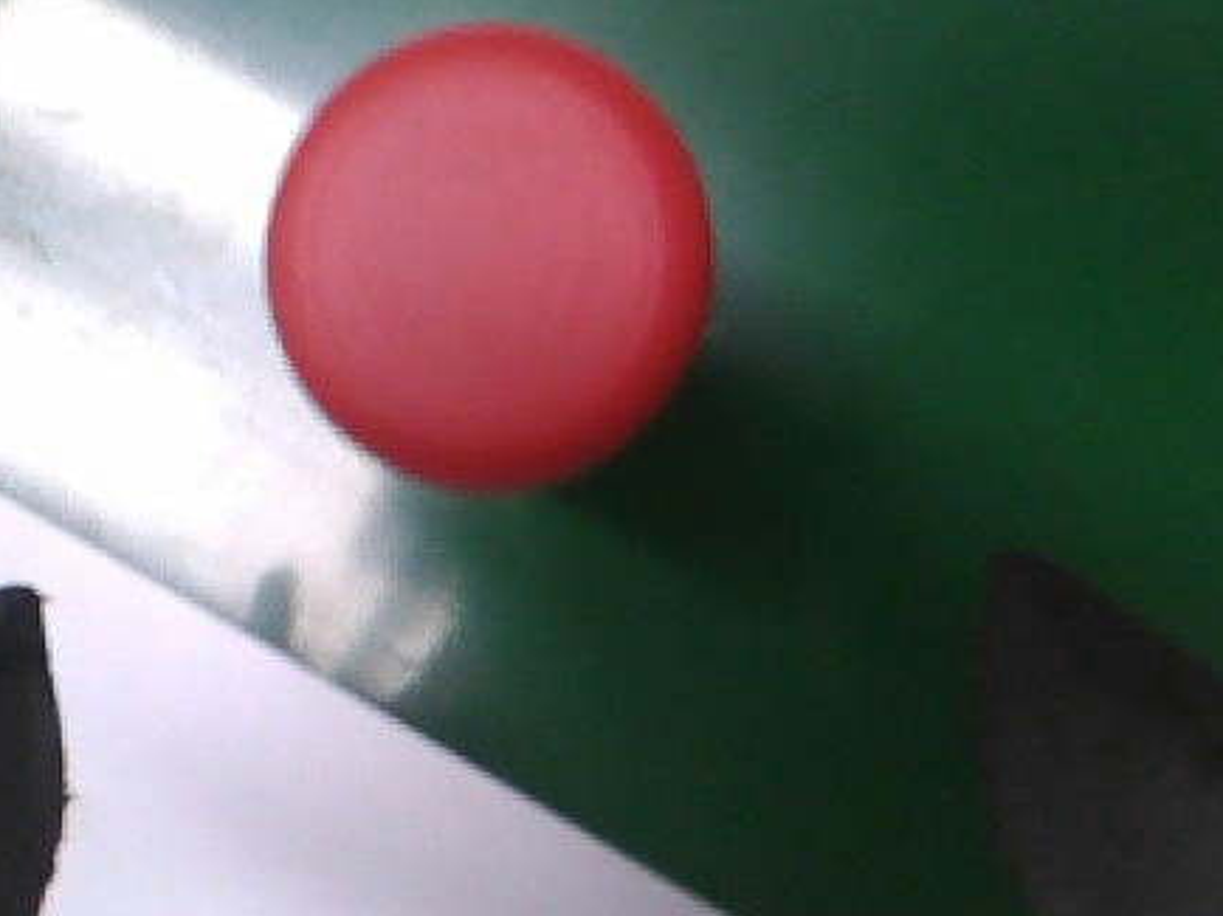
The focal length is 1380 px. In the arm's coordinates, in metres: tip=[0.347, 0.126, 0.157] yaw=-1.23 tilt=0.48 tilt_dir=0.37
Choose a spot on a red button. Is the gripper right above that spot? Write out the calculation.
Red button: at (491, 235)
Spot straight below the gripper: (544, 598)
Gap right in the picture ~ -0.002 m
Gap up in the picture ~ 0.034 m
Picture right, in the arm's axes = (cos(yaw), sin(yaw)) = (cos(-1.23), sin(-1.23)) = (0.334, -0.942)
Picture up, in the arm's axes = (-sin(yaw), cos(yaw)) = (0.942, 0.334)
Move = gap right * picture right + gap up * picture up = -0.002 * (0.334, -0.942) + 0.034 * (0.942, 0.334) = (0.031, 0.013) m
Target = tip + move = (0.347, 0.126) + (0.031, 0.013) = (0.378, 0.139) m
Distance to move = sqrt(0.031**2 + 0.013**2) = 0.034 m
Lined up (within 0.02 m)? 0.034 >= 0.02, so no
